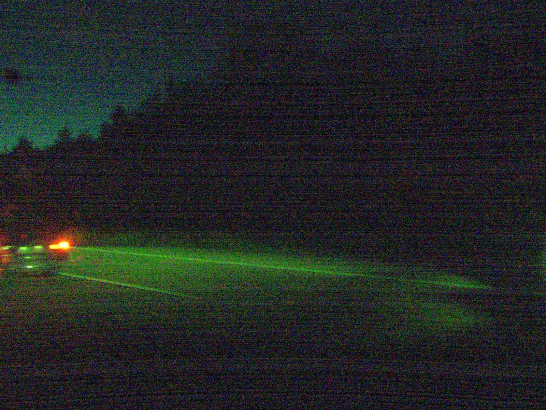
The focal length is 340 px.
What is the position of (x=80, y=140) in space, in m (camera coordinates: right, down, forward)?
(-34.08, -10.95, 58.70)

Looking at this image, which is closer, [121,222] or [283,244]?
[283,244]

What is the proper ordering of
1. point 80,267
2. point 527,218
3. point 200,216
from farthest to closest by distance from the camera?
point 200,216
point 527,218
point 80,267

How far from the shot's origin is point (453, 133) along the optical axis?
2128 centimetres

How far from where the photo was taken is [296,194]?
18975mm

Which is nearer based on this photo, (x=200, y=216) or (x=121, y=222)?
(x=200, y=216)

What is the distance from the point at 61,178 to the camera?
4679 centimetres

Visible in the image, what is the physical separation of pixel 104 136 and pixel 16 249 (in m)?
54.6

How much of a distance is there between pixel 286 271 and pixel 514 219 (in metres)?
9.54

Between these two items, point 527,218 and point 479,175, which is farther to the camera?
point 479,175

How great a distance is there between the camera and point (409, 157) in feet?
63.6

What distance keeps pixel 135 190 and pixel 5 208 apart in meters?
21.2

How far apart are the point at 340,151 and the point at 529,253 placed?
1331 cm

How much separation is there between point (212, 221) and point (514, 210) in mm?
14392

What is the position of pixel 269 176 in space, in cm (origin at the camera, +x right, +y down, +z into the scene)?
(-22, -178, 2204)

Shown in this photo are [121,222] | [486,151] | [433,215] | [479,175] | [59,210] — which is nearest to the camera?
[433,215]

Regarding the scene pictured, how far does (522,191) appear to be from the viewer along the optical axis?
13651 mm

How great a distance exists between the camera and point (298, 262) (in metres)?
10.7

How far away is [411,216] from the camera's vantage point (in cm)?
1471

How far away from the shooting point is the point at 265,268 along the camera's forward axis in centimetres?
949

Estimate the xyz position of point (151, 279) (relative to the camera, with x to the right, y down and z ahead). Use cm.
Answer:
(-282, 168, 769)

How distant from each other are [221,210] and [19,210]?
28.8 meters

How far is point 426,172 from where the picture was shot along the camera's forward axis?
16.7 meters
